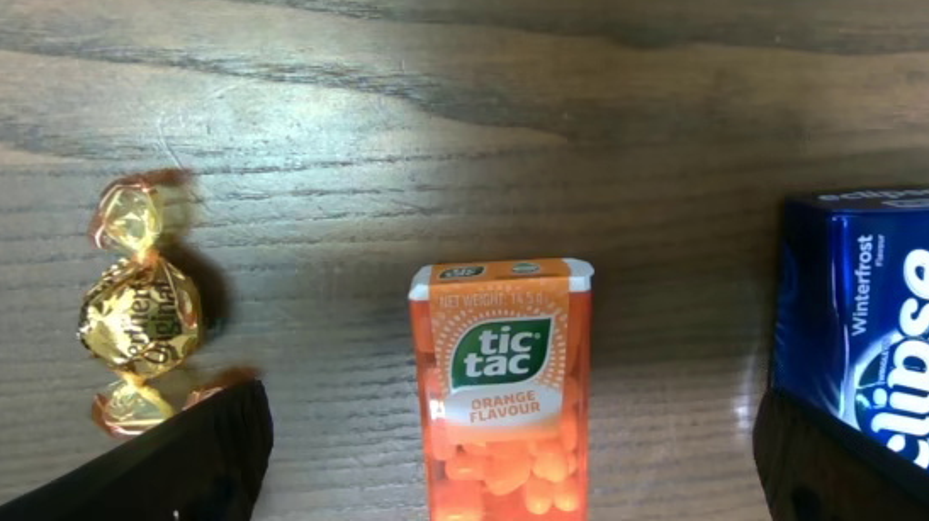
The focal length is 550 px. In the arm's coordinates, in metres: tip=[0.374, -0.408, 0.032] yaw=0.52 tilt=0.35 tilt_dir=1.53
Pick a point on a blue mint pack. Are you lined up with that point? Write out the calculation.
Blue mint pack: at (897, 326)
Where the gripper would land: (491, 375)
Gap right in the picture ≈ 0.084 m
Gap up in the picture ≈ 0.010 m
Picture right, in the arm's axes = (cos(yaw), sin(yaw)) = (cos(0.52), sin(0.52)) = (0.868, 0.497)
Picture up, in the arm's axes = (-sin(yaw), cos(yaw)) = (-0.497, 0.868)
Move = gap right × picture right + gap up × picture up = 0.084 × (0.868, 0.497) + 0.010 × (-0.497, 0.868) = (0.068, 0.050) m
Target = tip + move = (0.374, -0.408) + (0.068, 0.050) = (0.442, -0.358) m
Distance to move = √(0.068² + 0.050²) = 0.084 m
Lined up (within 0.02 m)? 0.084 ≥ 0.02, so no
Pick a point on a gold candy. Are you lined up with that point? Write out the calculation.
Gold candy: at (140, 318)
Where the gripper would land: (491, 375)
Gap right in the picture ≈ -0.072 m
Gap up in the picture ≈ 0.011 m
Picture right, in the arm's axes = (cos(yaw), sin(yaw)) = (cos(0.52), sin(0.52)) = (0.868, 0.497)
Picture up, in the arm's axes = (-sin(yaw), cos(yaw)) = (-0.497, 0.868)
Move = gap right × picture right + gap up × picture up = -0.072 × (0.868, 0.497) + 0.011 × (-0.497, 0.868) = (-0.068, -0.026) m
Target = tip + move = (0.374, -0.408) + (-0.068, -0.026) = (0.306, -0.434) m
Distance to move = √((-0.068)² + (-0.026)²) = 0.073 m
Lined up (within 0.02 m)? 0.073 ≥ 0.02, so no
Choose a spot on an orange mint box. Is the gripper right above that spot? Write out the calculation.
Orange mint box: at (503, 401)
Where the gripper would land: (491, 375)
Gap right in the picture ≈ 0.002 m
Gap up in the picture ≈ -0.006 m
Picture right, in the arm's axes = (cos(yaw), sin(yaw)) = (cos(0.52), sin(0.52)) = (0.868, 0.497)
Picture up, in the arm's axes = (-sin(yaw), cos(yaw)) = (-0.497, 0.868)
Move = gap right × picture right + gap up × picture up = 0.002 × (0.868, 0.497) + (-0.006) × (-0.497, 0.868) = (0.005, -0.004) m
Target = tip + move = (0.374, -0.408) + (0.005, -0.004) = (0.379, -0.412) m
Distance to move = √(0.005² + (-0.004)²) = 0.006 m
Lined up (within 0.02 m)? 0.006 < 0.02, so yes
